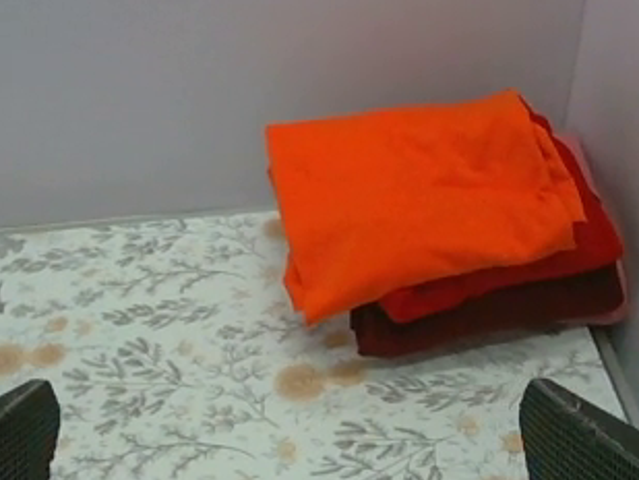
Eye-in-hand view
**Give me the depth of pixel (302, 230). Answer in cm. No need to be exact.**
Maybe 64 cm.

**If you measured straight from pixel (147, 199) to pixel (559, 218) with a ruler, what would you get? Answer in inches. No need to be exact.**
Around 17 in.

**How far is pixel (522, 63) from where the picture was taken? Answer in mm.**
About 790 mm from the camera.

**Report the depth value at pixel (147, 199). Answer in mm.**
The depth is 855 mm.

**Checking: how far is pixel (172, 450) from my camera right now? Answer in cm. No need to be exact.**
61 cm, roughly.

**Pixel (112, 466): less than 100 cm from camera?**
yep

